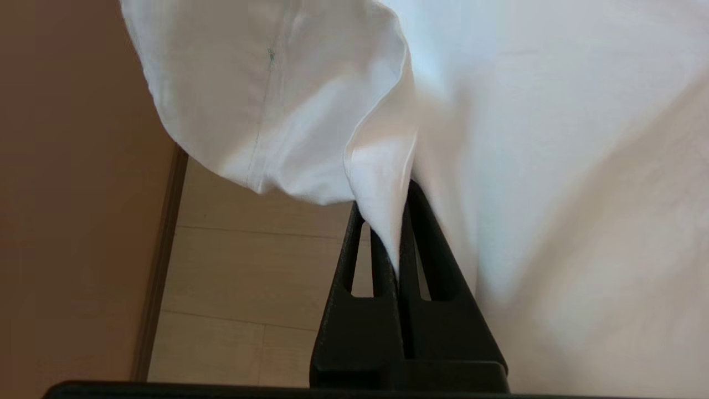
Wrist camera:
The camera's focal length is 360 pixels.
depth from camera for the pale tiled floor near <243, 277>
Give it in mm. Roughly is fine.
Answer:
813 millimetres
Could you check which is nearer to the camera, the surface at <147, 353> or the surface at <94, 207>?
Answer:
The surface at <94, 207>
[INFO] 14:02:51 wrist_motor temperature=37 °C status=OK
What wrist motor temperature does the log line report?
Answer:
The log line reports a wrist motor temperature of 37 °C.
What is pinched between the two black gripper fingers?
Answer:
White fabric
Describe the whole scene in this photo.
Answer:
A black two-fingered gripper holds a pinched fold of white cloth, which has a stitched seam and fills much of the view. Behind it is a pale floor with thin joint lines, and a plain brown surface runs along the left side.
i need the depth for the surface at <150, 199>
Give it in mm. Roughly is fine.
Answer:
798 millimetres
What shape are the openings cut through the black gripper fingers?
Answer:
Roughly triangular, narrowing toward the tips
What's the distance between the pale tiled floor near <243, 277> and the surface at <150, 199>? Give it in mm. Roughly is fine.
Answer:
270 millimetres
